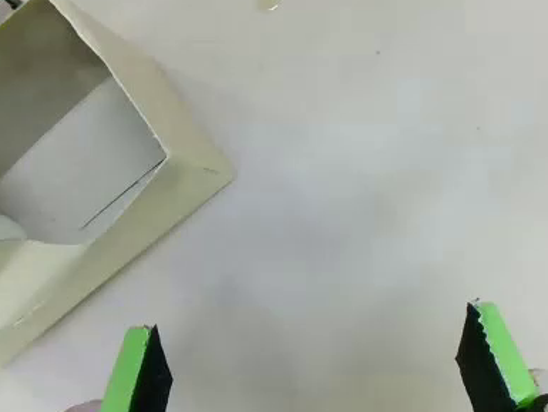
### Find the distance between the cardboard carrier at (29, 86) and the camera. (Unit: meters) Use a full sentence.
Relative to the camera, the cardboard carrier at (29, 86) sits at a depth of 0.219 m.

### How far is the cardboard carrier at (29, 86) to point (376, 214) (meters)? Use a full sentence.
The 3D distance between the cardboard carrier at (29, 86) and point (376, 214) comes to 0.174 m.

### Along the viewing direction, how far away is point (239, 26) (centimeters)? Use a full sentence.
Point (239, 26) lies at roughly 25.2 cm from the camera.

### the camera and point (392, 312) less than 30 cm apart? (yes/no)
yes

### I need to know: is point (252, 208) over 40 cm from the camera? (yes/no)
no

